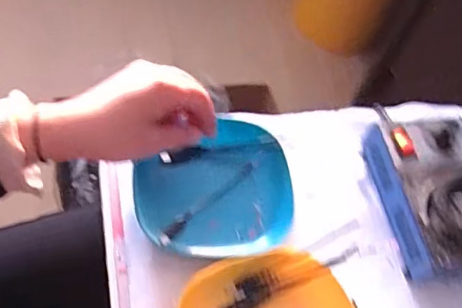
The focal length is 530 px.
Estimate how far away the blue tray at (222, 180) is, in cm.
47.7
